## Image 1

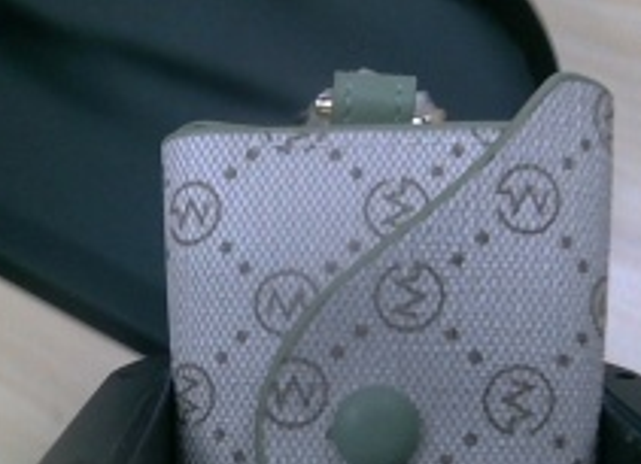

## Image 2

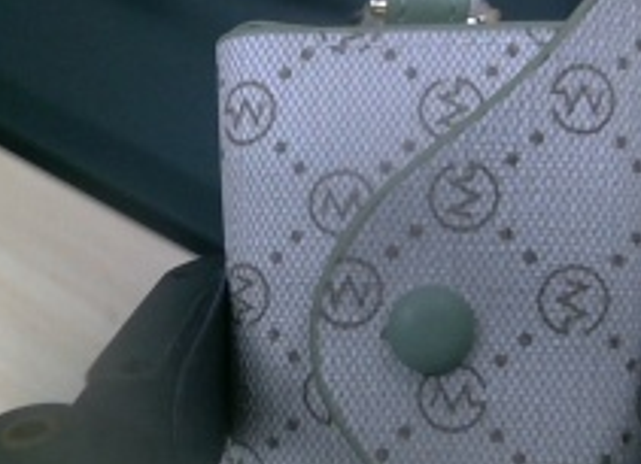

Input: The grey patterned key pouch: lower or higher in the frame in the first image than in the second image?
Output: lower
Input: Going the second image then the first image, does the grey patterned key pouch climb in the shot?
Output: no
